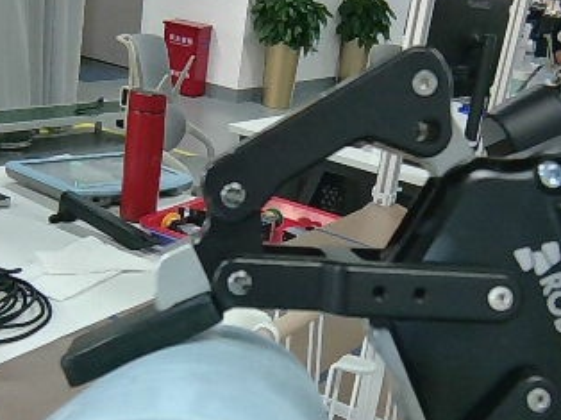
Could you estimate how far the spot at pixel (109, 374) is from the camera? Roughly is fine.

0.18 metres.

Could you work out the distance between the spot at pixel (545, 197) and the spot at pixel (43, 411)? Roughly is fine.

0.62 metres.

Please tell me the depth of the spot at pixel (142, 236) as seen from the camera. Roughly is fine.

1.30 metres.

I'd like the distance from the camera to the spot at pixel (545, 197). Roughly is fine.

0.18 metres.

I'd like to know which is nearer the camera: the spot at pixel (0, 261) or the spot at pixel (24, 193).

The spot at pixel (0, 261).

